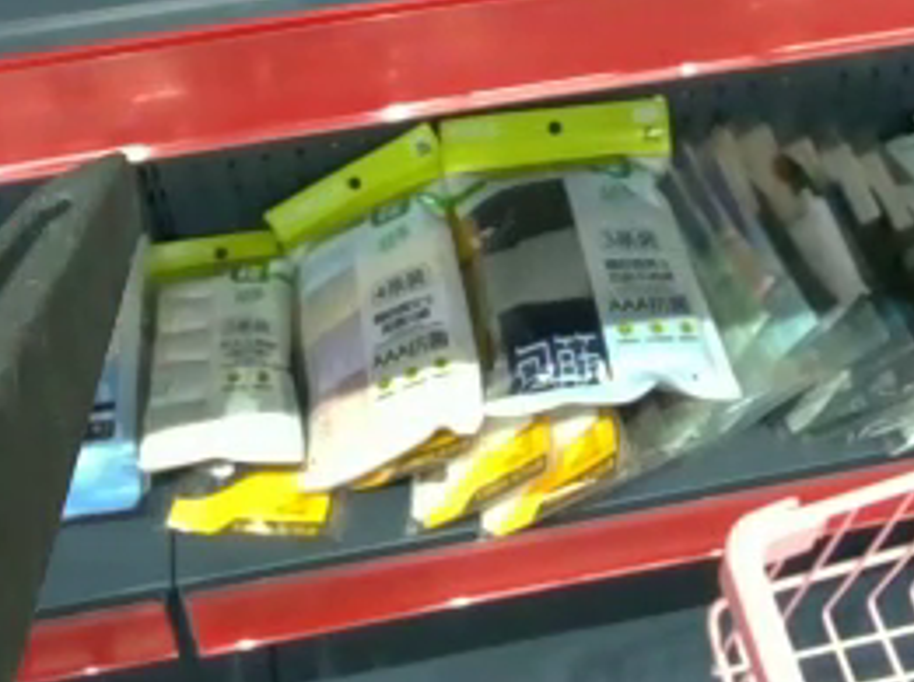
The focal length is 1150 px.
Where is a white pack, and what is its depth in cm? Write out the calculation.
Pixel: (218, 389)
Edges: (153, 354), (289, 347)
Apparent size = √((289 - 153)² + (354 - 347)²) = 136 px
Real size ≈ 8.2 cm
Distance = focal length · real size / apparent size = 1150 · 8.2 / 136 = 69.3 cm
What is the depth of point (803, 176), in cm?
76.8
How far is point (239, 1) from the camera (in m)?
0.354
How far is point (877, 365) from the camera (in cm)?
67.3
